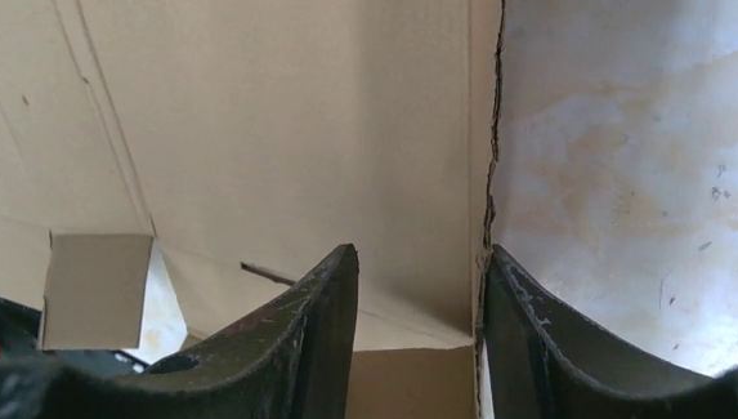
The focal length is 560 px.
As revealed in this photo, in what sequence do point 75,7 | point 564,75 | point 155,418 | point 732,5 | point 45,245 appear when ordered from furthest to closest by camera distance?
1. point 45,245
2. point 75,7
3. point 564,75
4. point 732,5
5. point 155,418

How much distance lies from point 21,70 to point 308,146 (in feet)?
0.544

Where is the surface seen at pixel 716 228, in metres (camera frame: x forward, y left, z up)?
(0.150, -0.100, -0.006)

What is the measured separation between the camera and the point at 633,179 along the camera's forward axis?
0.511ft

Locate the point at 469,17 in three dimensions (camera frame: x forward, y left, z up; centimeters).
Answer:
(15.6, -2.9, 5.6)

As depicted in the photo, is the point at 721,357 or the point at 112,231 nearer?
the point at 721,357

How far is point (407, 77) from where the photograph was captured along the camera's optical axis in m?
0.176

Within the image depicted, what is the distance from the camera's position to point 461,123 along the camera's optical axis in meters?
0.175

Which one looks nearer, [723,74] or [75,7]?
[723,74]

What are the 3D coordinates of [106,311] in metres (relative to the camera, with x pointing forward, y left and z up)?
(0.305, 0.133, -0.052)

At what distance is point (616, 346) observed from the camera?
0.263 feet

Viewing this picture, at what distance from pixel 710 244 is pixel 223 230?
0.671 feet

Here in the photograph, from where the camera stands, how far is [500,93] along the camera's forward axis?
16.5cm

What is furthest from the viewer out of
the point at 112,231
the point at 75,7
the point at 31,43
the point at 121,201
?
the point at 112,231

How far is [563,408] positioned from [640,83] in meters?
0.114

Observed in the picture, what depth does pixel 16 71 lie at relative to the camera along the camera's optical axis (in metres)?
0.286

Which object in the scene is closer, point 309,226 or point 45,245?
point 309,226

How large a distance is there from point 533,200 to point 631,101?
0.046 meters

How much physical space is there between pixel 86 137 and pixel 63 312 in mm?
93

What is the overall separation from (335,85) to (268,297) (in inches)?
5.02

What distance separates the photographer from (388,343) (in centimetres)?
25.1

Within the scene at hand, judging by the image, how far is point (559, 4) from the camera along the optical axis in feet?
0.469

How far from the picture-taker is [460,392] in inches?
7.06
